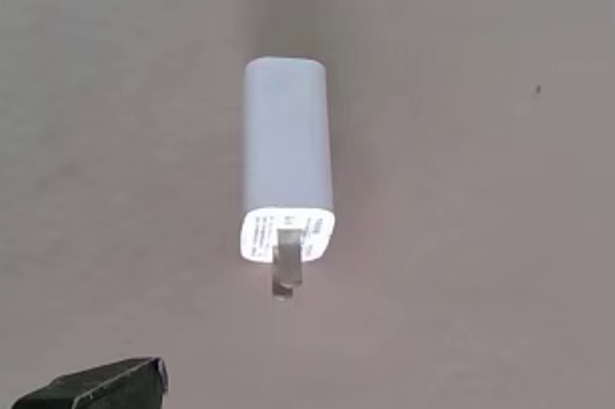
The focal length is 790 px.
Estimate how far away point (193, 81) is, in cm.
25.6
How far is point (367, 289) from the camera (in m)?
0.25
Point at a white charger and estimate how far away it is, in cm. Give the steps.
Location: (289, 219)
Edges: (244, 176), (330, 178)
Apparent size = √((330 − 244)² + (178 − 176)²) = 86 px
True size ≈ 2.3 cm
Depth = focal length × true size ÷ apparent size = 790 × 2.3 ÷ 86 = 21.1 cm
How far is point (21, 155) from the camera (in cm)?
23.8
